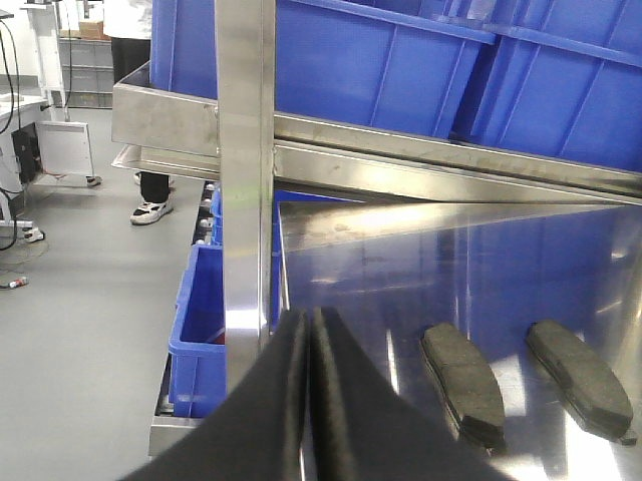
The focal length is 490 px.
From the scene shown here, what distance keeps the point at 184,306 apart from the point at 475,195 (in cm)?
54.3

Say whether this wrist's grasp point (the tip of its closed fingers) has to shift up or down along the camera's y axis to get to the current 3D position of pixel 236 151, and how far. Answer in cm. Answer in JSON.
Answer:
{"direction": "up", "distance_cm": 11.1}

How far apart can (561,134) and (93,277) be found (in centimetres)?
186.8

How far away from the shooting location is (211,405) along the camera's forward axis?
0.859 meters

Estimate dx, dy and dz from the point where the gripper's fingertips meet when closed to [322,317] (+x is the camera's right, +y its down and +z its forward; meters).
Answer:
(0.003, -0.007, -0.007)

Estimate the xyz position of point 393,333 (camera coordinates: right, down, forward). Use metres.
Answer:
(0.065, 0.088, 0.381)

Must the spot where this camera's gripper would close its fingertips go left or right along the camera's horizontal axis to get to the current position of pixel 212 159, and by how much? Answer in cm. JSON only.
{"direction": "left", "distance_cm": 12.8}

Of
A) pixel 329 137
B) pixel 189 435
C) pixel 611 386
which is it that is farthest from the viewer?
pixel 329 137

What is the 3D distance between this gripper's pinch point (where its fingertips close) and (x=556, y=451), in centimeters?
23.7

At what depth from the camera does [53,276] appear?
204.0cm

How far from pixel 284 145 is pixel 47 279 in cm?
176.2

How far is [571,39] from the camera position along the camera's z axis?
0.672 m

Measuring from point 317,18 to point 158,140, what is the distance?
267mm

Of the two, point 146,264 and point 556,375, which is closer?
point 556,375

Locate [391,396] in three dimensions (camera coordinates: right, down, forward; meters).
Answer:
(0.013, 0.029, 0.081)

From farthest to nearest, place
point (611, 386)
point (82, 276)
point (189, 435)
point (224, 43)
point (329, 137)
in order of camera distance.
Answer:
point (82, 276)
point (329, 137)
point (224, 43)
point (611, 386)
point (189, 435)

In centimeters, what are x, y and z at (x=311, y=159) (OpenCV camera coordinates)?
(0.3, -7.6, 63.2)

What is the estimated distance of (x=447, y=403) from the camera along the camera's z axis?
31.9 centimetres

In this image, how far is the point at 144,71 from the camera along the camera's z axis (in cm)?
71.6

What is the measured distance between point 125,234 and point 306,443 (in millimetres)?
2329

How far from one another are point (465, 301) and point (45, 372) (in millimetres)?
1472

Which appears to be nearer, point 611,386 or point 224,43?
point 611,386

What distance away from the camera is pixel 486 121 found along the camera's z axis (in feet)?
2.367

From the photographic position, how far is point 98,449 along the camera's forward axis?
1.216m

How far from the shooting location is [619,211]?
66.6 cm

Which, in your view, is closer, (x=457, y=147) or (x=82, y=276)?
(x=457, y=147)

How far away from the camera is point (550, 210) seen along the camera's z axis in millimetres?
648
